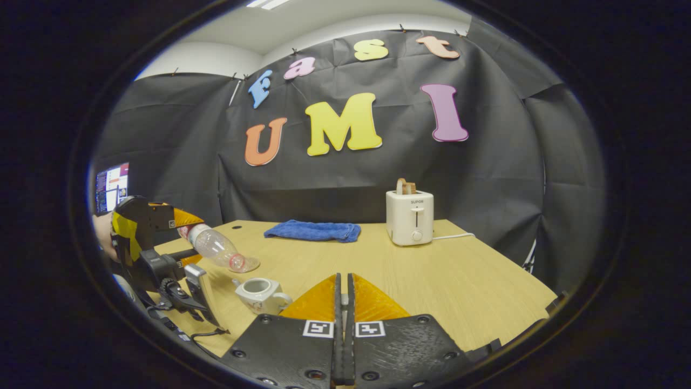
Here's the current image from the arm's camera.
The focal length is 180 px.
Check whether the point at (x=467, y=277) lies at a greater depth than the point at (x=386, y=235). Answer yes or no. Answer: No
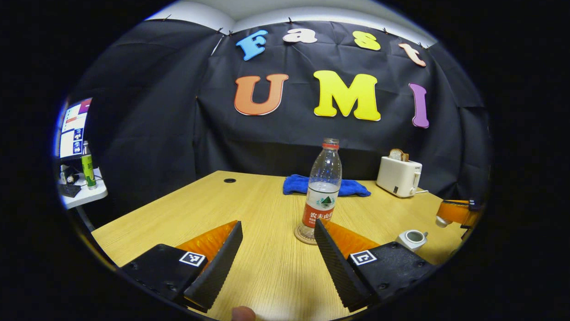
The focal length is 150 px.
Check whether the point at (x=358, y=126) lies at a greater depth than the point at (x=380, y=235). Answer yes or no. Answer: Yes
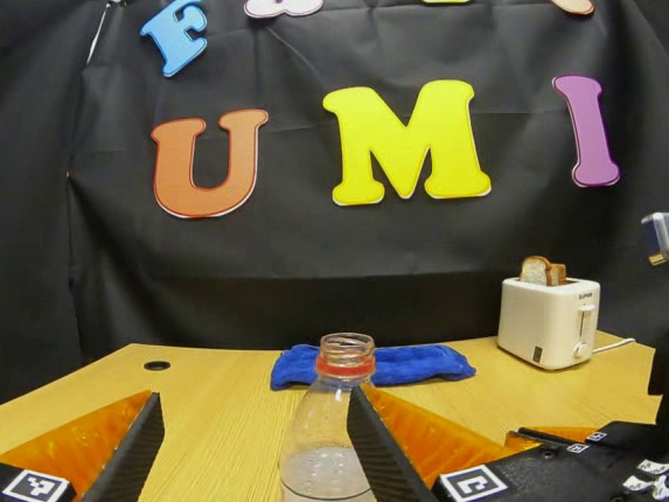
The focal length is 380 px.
Check whether the point at (x=320, y=415) lies at a greater depth than the point at (x=239, y=51). Answer yes or no. Answer: No
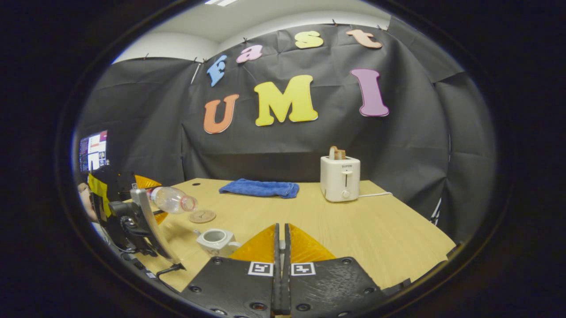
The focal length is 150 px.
Check whether the point at (x=323, y=200) lies at a greater depth than the point at (x=171, y=165). Answer yes or no. Answer: No
